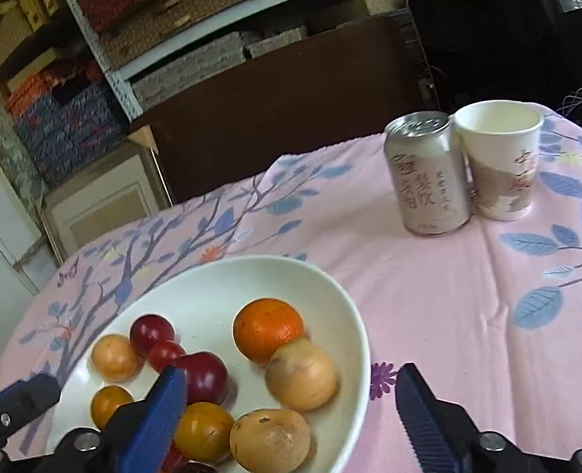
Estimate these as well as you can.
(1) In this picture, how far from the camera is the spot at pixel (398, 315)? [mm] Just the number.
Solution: 234
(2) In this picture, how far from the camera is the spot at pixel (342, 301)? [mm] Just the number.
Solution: 219
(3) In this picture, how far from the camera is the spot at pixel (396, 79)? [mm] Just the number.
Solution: 915
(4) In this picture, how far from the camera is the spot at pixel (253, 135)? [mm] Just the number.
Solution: 1059
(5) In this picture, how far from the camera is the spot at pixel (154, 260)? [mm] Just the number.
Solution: 439
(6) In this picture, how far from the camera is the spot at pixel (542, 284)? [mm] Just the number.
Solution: 194
